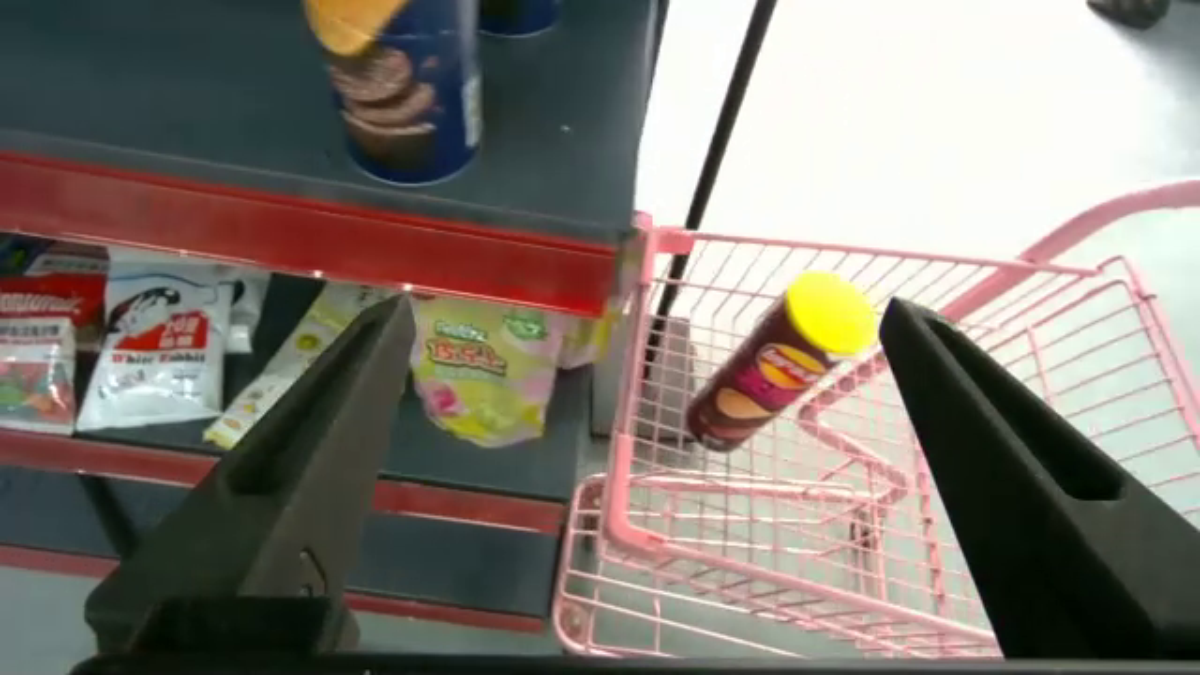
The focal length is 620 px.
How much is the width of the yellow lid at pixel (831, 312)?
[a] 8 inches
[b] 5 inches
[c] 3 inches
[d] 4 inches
c
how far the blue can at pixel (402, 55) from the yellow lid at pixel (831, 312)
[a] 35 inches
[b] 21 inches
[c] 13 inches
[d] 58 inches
c
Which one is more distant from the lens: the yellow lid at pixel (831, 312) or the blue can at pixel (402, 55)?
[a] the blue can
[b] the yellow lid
b
